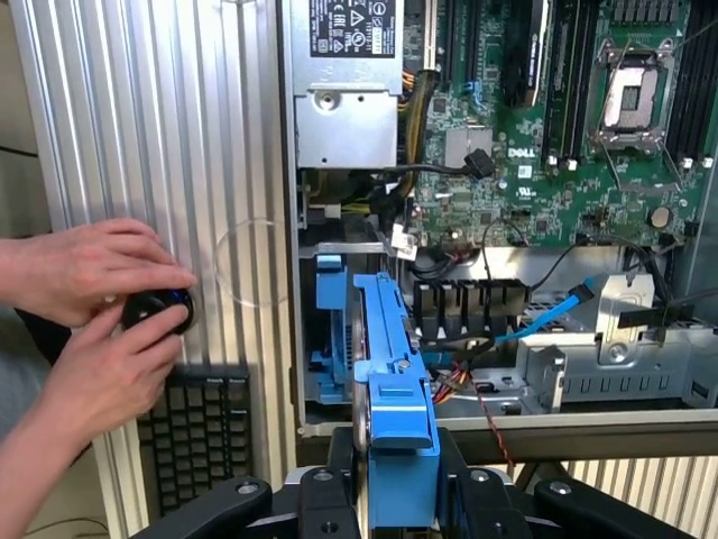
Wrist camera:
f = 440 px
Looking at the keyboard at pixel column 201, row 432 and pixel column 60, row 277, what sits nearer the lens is pixel column 60, row 277.
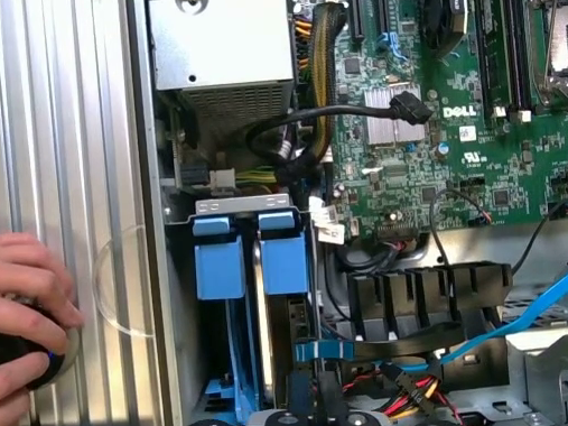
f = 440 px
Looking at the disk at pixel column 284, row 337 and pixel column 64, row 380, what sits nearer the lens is the disk at pixel column 284, row 337.
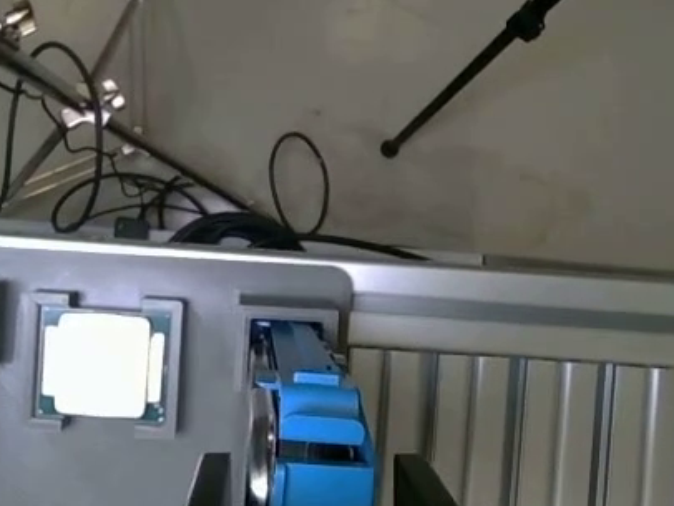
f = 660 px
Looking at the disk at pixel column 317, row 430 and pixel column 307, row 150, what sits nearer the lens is the disk at pixel column 317, row 430.
